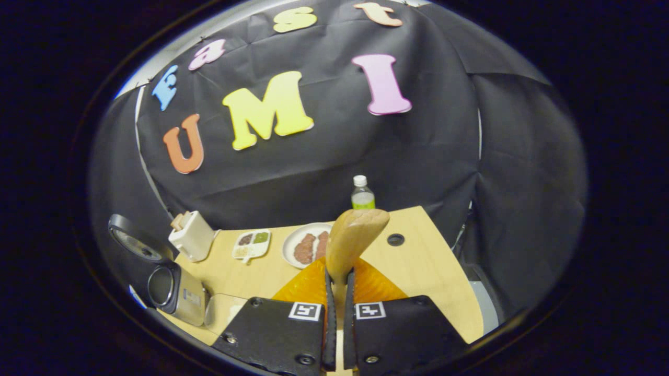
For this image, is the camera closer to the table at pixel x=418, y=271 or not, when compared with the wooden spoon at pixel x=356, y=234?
No.
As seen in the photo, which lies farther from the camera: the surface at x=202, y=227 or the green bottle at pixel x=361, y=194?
The surface at x=202, y=227.
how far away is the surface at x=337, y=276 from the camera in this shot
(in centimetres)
~11.0 cm.
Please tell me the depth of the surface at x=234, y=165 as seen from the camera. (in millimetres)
~626 mm.
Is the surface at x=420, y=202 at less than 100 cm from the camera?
Yes.
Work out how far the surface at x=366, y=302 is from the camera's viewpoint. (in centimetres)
~6.8 cm.
